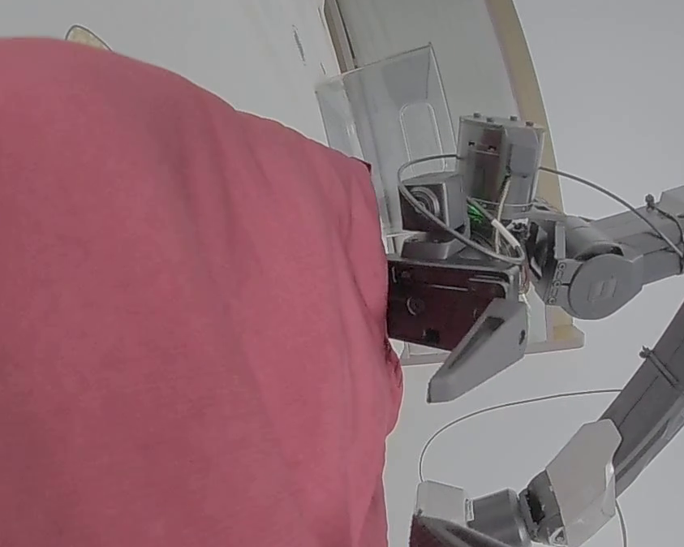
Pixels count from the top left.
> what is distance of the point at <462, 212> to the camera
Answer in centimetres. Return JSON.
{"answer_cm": 25.4}
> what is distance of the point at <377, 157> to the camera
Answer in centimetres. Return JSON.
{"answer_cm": 53.7}
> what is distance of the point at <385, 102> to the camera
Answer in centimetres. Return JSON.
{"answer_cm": 51.2}
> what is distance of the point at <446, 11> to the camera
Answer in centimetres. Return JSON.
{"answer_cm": 85.0}
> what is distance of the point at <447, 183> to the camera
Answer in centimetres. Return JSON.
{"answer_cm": 23.8}
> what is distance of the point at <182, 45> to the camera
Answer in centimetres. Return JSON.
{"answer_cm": 18.6}
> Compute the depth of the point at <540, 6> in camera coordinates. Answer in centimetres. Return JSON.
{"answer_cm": 92.6}
